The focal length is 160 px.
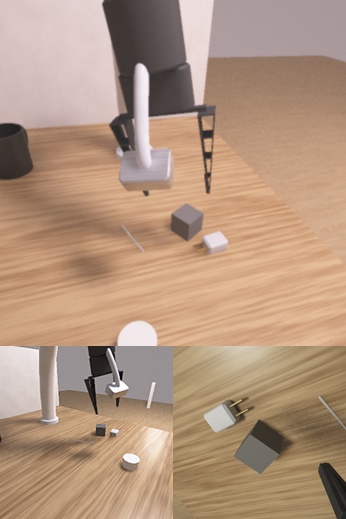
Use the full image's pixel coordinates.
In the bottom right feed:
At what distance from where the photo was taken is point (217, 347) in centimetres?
17.9

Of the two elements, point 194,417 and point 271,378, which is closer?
point 271,378

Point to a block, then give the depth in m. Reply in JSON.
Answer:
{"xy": [260, 447], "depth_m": 0.180}

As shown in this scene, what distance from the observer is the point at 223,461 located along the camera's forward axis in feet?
0.847

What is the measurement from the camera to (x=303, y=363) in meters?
0.166

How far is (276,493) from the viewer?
0.265 m

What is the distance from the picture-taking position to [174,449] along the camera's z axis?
270 mm

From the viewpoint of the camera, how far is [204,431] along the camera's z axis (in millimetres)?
238

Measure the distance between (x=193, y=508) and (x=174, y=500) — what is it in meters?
1.420

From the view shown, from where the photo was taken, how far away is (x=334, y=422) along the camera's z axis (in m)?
0.187

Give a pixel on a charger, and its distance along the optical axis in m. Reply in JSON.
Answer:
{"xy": [223, 416], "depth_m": 0.194}

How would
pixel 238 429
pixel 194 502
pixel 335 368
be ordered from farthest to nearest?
pixel 194 502 > pixel 238 429 > pixel 335 368

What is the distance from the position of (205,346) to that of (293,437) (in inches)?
5.76

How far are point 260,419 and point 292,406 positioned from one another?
0.045 metres

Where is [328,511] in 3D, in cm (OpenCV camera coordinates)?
(11.1, 12.7, 25.8)

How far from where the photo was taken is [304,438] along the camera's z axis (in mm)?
207

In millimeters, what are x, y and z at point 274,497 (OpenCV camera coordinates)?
(24, 107, 271)

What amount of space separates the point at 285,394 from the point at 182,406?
0.140m

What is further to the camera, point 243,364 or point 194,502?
point 194,502
